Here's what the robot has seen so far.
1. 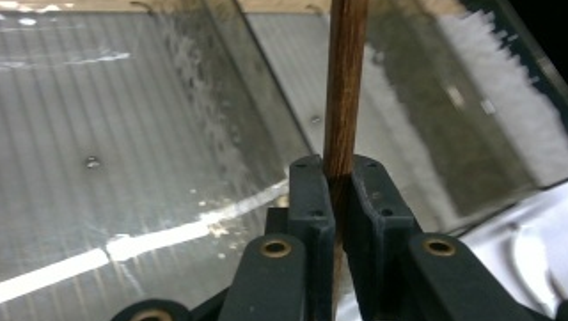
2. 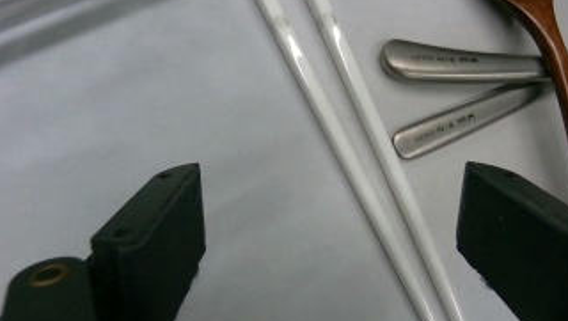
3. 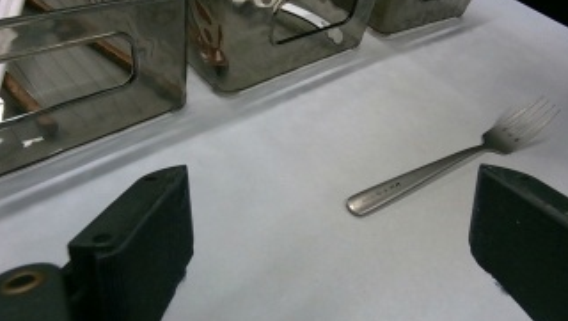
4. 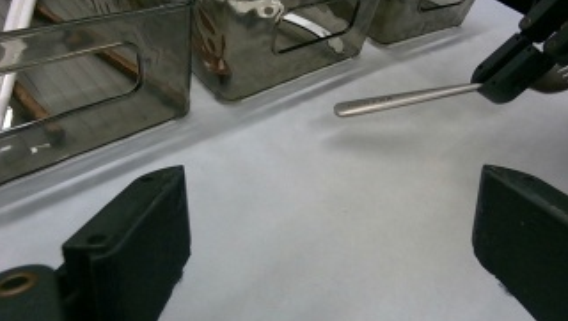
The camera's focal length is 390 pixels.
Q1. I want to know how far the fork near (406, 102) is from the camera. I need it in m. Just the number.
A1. 0.26

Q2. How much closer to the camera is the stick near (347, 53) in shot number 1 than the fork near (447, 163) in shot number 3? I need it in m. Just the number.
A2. 0.17

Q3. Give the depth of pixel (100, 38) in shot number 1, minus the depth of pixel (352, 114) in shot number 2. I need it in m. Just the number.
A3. 0.13

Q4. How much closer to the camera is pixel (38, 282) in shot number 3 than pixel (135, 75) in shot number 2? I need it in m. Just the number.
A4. 0.07

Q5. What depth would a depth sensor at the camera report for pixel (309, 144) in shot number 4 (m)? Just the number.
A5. 0.25

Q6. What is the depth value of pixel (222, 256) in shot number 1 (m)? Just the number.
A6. 0.24

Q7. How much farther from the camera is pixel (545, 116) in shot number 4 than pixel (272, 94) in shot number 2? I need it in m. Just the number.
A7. 0.19

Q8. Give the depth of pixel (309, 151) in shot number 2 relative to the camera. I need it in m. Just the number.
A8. 0.15

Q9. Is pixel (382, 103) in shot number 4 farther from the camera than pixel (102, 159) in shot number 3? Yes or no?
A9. Yes

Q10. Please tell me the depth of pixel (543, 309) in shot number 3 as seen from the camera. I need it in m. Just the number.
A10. 0.07

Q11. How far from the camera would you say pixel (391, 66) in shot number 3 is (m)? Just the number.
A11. 0.33

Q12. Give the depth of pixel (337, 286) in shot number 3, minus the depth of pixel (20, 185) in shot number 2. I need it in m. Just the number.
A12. 0.06

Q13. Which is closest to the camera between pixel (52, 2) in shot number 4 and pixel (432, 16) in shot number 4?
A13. pixel (52, 2) in shot number 4

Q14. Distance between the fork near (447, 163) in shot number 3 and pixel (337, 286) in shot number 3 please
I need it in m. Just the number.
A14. 0.12

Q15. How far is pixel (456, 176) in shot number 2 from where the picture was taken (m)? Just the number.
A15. 0.16

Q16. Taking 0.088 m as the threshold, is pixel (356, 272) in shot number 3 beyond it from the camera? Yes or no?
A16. Yes

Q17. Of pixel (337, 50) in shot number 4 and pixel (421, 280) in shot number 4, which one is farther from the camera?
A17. pixel (337, 50) in shot number 4

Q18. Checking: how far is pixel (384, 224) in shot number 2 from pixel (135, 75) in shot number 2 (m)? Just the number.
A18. 0.11

